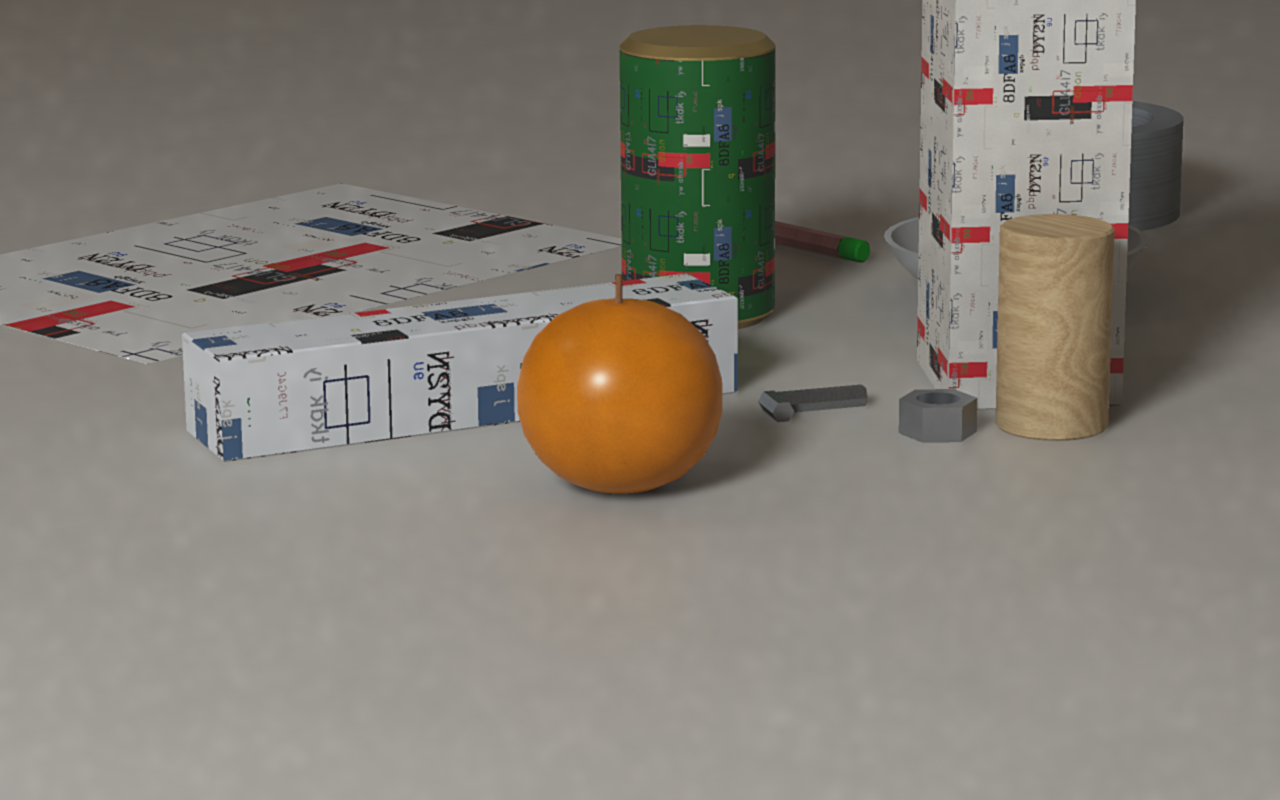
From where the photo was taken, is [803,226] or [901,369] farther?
[803,226]

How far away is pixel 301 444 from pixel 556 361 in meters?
0.129

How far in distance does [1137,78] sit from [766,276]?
2.126 feet

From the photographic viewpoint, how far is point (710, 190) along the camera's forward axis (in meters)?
1.336

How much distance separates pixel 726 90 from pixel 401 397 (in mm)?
218

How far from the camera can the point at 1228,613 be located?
1009 mm

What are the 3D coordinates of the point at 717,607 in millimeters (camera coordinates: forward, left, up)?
(1019, -25, -66)

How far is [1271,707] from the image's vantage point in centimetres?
93.0

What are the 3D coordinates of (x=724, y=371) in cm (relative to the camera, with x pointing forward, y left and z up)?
(125.9, -3.3, 1.1)

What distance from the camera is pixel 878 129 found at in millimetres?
1793

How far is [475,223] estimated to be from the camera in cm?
156.6

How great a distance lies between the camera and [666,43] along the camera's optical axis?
1.333m

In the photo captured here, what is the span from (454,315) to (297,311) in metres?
0.187

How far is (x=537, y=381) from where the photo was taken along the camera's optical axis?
3.654 ft

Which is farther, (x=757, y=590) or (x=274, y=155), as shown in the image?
(x=274, y=155)

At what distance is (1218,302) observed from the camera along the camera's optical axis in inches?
55.13

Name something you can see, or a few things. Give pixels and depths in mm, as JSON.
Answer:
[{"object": "can", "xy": [700, 160], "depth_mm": 1332}, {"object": "cylinder", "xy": [1054, 326], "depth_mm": 1183}]

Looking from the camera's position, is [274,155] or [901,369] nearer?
[901,369]
